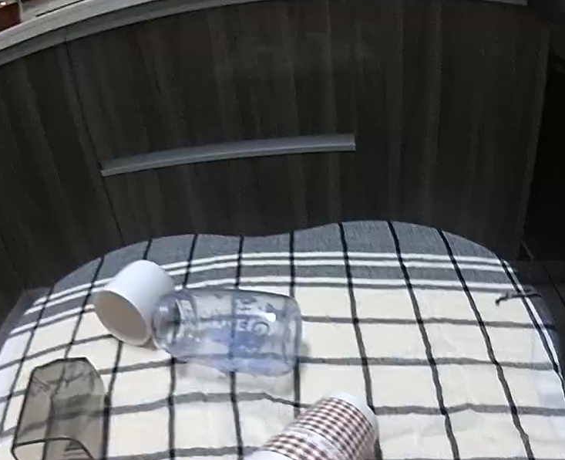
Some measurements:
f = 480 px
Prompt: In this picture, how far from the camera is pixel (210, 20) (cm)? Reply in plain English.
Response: Relative to the camera, pixel (210, 20) sits at a depth of 90.4cm.

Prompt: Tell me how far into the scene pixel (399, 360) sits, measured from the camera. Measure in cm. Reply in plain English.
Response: The distance from the camera to pixel (399, 360) is 39.6cm.

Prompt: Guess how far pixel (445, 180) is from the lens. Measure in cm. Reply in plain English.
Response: The estimated depth of pixel (445, 180) from the camera is 104.7cm.

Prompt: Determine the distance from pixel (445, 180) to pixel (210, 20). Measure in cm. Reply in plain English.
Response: Pixel (210, 20) lies at a distance from pixel (445, 180) of about 62.1cm.

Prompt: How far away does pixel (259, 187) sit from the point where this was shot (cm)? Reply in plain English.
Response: The camera is separated from pixel (259, 187) by 109.8cm.

